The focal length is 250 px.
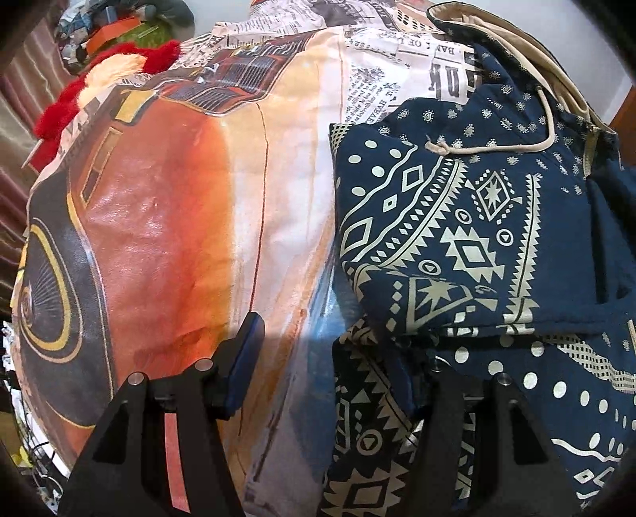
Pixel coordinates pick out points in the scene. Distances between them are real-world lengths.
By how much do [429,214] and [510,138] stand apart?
0.406 ft

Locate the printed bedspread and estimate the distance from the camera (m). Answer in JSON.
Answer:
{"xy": [167, 239], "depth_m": 0.099}

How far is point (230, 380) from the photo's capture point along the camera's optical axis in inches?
2.73

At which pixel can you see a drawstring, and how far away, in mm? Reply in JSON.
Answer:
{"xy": [497, 149], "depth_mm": 139}

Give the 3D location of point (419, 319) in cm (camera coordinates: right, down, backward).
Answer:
(3.6, 2.3, -7.9)

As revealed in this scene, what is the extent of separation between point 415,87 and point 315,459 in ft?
0.961

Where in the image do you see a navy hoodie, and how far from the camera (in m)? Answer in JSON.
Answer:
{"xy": [457, 247], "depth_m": 0.113}

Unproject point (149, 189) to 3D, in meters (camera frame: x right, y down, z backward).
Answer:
(-0.084, -0.033, -0.097)

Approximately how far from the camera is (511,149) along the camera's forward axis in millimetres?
134

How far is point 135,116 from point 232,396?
15.6 centimetres

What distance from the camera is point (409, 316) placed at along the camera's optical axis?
8.1cm

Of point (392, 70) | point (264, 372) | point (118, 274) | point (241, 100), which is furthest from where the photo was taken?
point (392, 70)

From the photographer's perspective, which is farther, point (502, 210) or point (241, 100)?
point (241, 100)

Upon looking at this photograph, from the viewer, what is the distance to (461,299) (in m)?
0.080

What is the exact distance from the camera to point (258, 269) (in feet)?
0.396

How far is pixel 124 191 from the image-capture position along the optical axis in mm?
89

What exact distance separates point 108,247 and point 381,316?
123mm

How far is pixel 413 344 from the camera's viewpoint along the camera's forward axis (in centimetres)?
8.5

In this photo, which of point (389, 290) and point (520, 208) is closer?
point (389, 290)

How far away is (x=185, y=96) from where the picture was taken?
0.121 m
